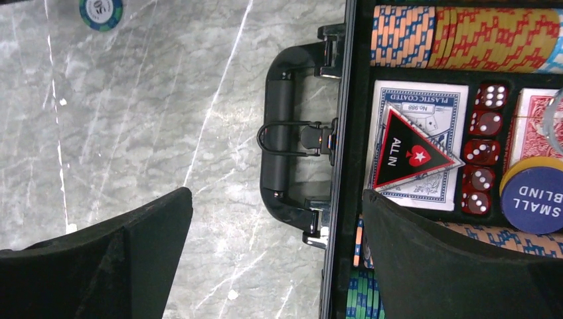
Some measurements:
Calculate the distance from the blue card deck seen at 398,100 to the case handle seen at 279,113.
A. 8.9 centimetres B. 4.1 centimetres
A.
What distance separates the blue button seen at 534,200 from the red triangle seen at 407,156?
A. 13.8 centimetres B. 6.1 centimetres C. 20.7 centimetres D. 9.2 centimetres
D.
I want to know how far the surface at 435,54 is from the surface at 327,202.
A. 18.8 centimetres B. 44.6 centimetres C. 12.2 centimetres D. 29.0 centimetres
C.
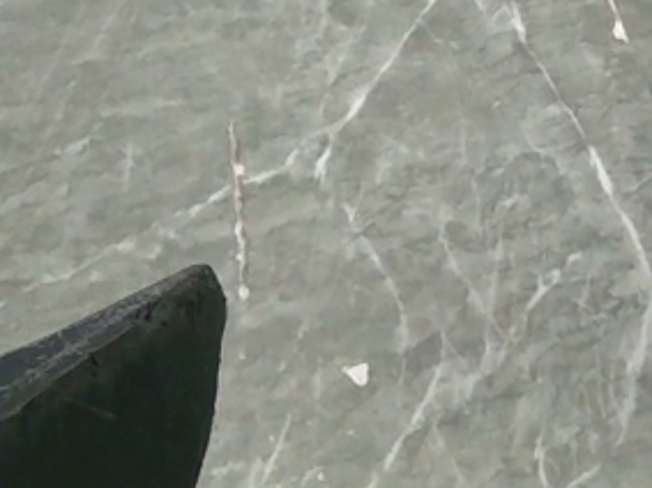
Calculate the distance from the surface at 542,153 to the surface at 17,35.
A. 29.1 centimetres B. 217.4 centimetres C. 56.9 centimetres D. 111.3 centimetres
A.
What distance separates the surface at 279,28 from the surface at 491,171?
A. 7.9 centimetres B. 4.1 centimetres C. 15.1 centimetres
C.
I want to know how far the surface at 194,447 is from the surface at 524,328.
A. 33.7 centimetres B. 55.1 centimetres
A.
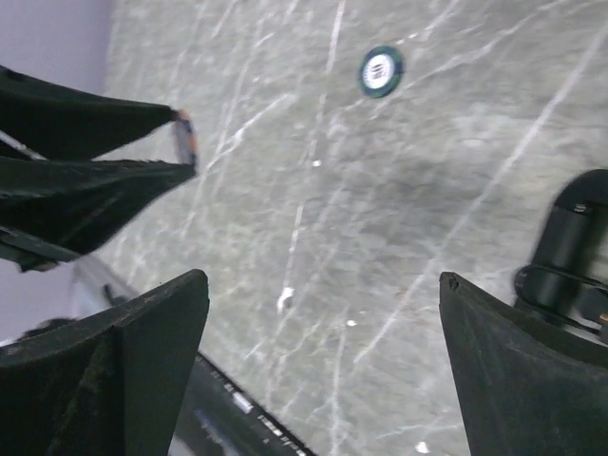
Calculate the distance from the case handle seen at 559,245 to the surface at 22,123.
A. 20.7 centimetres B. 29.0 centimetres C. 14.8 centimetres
B.
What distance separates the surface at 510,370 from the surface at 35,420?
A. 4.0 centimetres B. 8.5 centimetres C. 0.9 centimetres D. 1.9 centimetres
B.
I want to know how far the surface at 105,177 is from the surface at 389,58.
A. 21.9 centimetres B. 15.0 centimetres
A.
